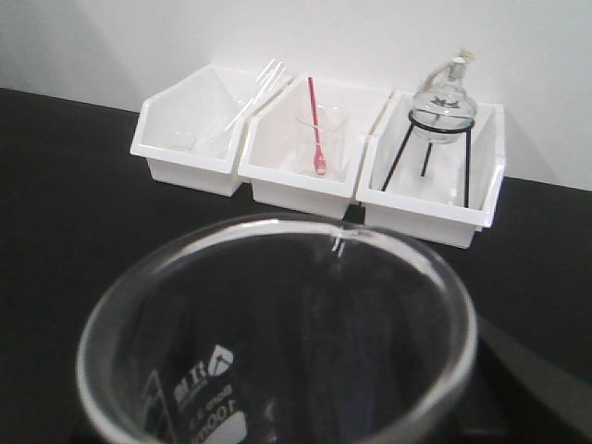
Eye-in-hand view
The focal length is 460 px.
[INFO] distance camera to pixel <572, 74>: 24.1 in
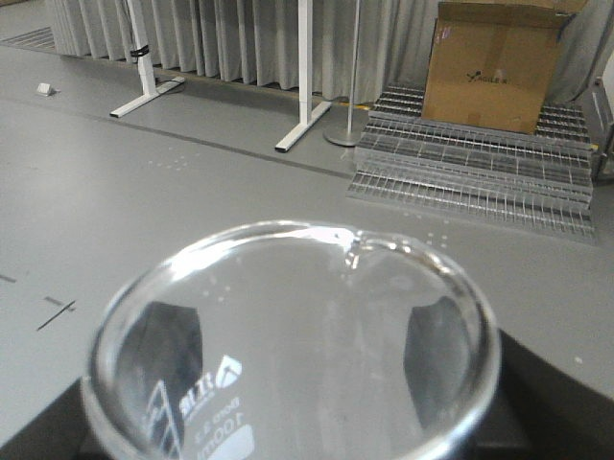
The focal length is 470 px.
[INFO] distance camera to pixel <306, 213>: 76.6 in
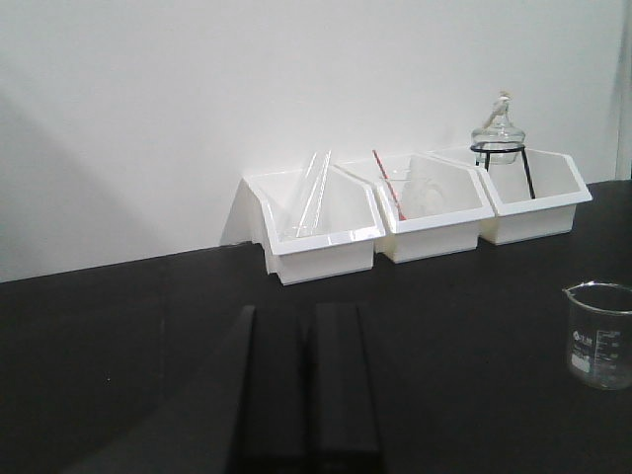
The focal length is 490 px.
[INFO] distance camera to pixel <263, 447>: 2.9 in
